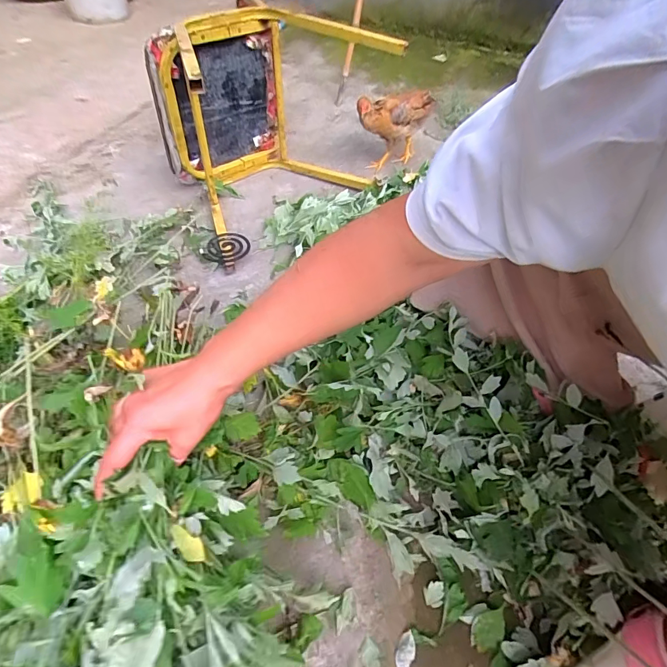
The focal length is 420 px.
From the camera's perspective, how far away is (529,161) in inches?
8.51

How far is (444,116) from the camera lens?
1.244 meters

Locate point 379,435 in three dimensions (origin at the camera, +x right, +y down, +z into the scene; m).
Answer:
(0.064, 0.140, 0.590)

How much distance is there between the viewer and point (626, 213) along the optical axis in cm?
21.6

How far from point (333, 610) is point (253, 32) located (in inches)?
39.14

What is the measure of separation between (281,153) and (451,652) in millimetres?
1021

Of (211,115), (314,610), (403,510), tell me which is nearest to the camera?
(314,610)

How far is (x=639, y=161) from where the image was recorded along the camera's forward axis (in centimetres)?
19.2

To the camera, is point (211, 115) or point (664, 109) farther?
point (211, 115)

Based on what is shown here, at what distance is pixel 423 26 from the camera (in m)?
1.587

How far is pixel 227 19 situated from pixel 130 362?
73.2 centimetres

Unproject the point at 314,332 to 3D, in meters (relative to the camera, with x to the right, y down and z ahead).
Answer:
(-0.017, -0.002, 0.365)

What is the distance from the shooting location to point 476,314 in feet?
1.894

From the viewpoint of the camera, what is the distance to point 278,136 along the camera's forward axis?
998 mm

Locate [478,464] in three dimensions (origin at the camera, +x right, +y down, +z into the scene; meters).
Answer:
(0.185, 0.167, 0.543)

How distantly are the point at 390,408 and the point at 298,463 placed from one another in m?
0.144

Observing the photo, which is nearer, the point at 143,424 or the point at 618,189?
the point at 618,189

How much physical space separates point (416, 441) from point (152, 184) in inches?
34.07

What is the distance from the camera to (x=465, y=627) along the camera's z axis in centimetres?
48.8

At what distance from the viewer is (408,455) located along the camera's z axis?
0.568 meters

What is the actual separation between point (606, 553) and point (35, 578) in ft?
1.823

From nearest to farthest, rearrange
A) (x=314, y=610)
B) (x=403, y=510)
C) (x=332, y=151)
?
(x=314, y=610), (x=403, y=510), (x=332, y=151)
